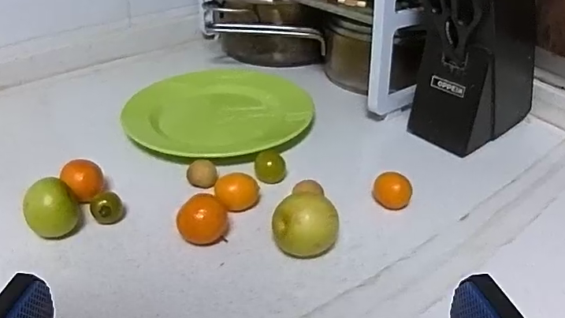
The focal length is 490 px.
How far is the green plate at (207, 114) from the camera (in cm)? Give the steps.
Real size: about 22.0 cm
Opposite edges: (121, 119), (313, 108)
Size in pixels = sqrt((313 - 121)^2 + (119 - 108)^2) = 192 px
Distance = focal length * real size / size in pixels = 490 * 22.0 / 192 = 56.1 cm
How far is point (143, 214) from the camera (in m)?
0.42
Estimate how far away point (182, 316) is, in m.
0.32
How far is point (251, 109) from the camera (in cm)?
58.7
